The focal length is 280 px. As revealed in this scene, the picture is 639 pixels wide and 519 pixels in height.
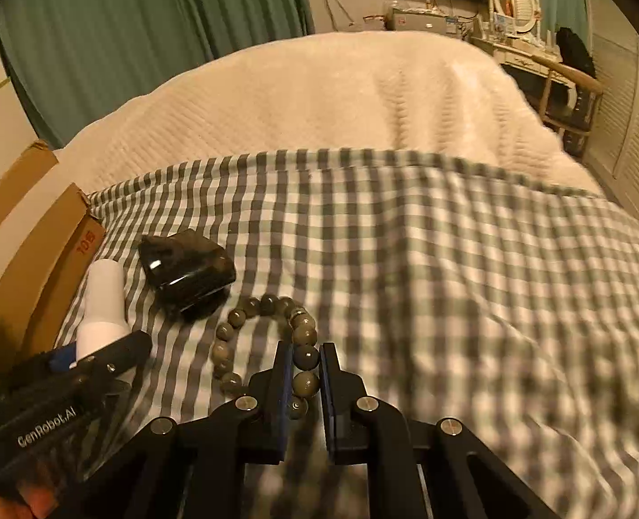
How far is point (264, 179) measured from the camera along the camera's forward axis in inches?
8.79

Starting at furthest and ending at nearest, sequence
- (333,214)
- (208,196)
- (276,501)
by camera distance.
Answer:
(208,196)
(333,214)
(276,501)

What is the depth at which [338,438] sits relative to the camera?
64 millimetres

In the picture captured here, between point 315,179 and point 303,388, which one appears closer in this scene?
point 303,388

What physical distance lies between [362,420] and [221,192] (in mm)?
212

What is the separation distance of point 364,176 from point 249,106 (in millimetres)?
183

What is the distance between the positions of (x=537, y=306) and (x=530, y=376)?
1.91 inches

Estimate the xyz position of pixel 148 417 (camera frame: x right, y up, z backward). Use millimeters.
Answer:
(-105, -96, -125)

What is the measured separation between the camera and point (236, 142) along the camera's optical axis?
0.864ft

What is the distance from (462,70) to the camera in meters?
0.278

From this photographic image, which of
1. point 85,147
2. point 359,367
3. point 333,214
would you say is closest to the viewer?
point 359,367

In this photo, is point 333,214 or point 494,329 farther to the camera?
point 333,214

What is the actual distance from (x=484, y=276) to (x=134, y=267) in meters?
0.269

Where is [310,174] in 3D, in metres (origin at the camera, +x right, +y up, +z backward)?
(-0.007, 0.069, -0.217)

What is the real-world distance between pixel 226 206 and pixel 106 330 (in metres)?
0.137

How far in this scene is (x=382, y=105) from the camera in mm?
268

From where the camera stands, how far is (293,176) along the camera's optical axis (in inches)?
8.64

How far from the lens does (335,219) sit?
199mm

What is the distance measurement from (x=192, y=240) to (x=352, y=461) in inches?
6.27

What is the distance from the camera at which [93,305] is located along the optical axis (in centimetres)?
13.4

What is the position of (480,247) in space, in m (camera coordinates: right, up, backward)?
(0.104, 0.009, -0.156)

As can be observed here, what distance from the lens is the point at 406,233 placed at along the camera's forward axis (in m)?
0.165
